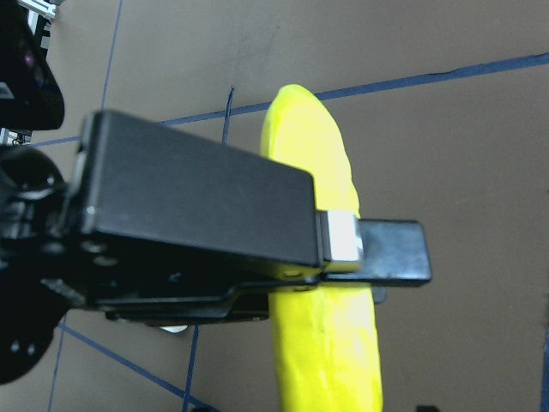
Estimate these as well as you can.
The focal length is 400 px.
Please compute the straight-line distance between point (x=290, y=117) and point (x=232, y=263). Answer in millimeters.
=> 56 millimeters
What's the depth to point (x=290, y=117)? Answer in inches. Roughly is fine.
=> 5 inches
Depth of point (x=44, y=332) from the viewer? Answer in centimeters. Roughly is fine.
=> 13 centimeters
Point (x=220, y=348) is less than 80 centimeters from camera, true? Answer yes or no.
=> yes
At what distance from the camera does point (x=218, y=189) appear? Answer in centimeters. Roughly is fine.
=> 8 centimeters
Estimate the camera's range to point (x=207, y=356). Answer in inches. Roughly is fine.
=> 20 inches
